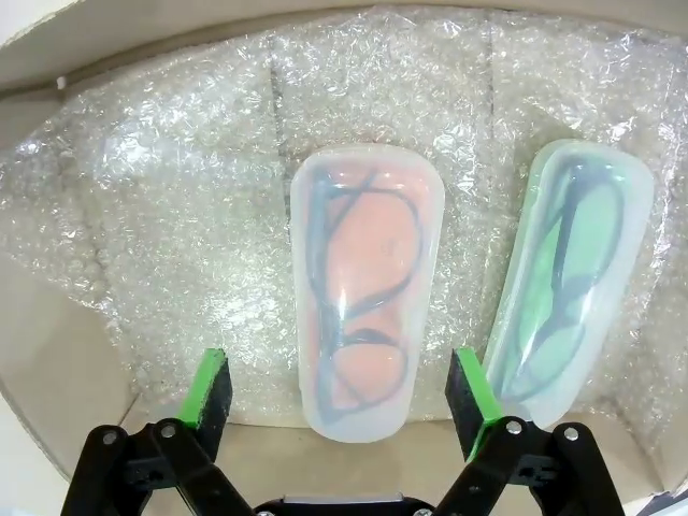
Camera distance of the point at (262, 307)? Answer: ~20.7cm
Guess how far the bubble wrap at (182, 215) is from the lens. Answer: ~18.2cm
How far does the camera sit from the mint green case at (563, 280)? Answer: ~16.2cm
